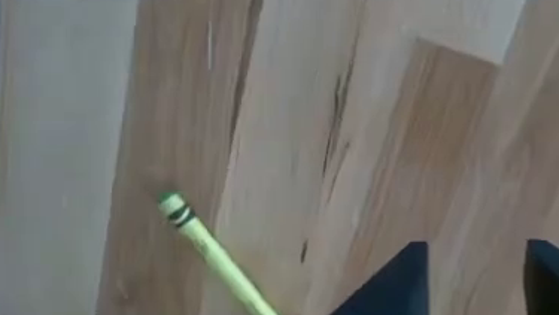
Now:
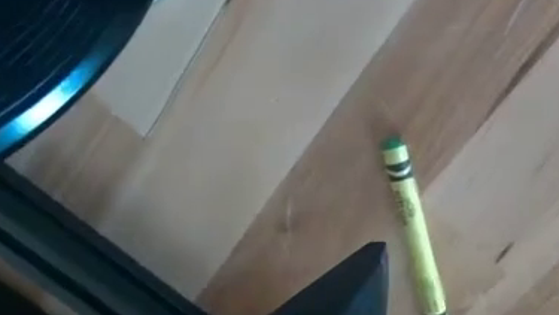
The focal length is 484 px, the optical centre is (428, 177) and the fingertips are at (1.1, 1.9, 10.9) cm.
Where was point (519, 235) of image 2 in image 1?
[308, 230]
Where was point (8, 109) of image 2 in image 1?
out of view
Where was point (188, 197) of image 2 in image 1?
[37, 304]
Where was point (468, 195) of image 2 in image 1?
[250, 214]
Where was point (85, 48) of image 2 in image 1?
out of view
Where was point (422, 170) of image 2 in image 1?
[205, 208]
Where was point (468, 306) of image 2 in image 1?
[301, 310]
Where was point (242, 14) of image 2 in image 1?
[3, 138]
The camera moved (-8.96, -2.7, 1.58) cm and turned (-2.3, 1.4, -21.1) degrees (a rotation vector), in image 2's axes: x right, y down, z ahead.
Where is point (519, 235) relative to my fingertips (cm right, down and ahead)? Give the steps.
In image 1: (308, 230)
Lens distortion: small
Without the rotation = (308, 230) rotated by (2.3, -1.4, 21.1) degrees = (288, 162)
Parallax in x = 288 - 519 = -231 px
Pixels from centre = 288 - 428 = -140 px
Depth = (focal length * move right - pixels from centre * move ahead) / parallax = (484 * (-8.96) - (-140) * 1.58) / (-231) = (-4336.64 - (-221.2)) / (-231) = -4115.44 / (-231) = 17.8 cm
Right of the camera = (x - centre x) * depth / focal length = (519 - 428) * 17.8 / 484 = 3.3 cm
Down from the camera = (y - centre y) * depth / focal length = (235 - 177) * 17.8 / 484 = 2.1 cm
From the fingertips = (right, down, depth) - fingertips = (3.3, 2.1, 17.8) - (1.1, 1.9, 10.9) = (2.2, 0.2, 6.9) cm
Would the fingertips close on that exact spot? no
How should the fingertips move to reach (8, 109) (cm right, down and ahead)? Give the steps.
In image 1: out of view, so can't triangulate
Depth by eye ~ 10.4 cm
Right of the camera ~ -9.2 cm
Down from the camera ~ -1.5 cm
From the fingertips = (right, down, depth) - fingertips = (-9.2, -1.5, 10.4) - (1.1, 1.9, 10.9) = (-10.3, -3.4, -0.5) cm
Would the fingertips close on that exact spot? no
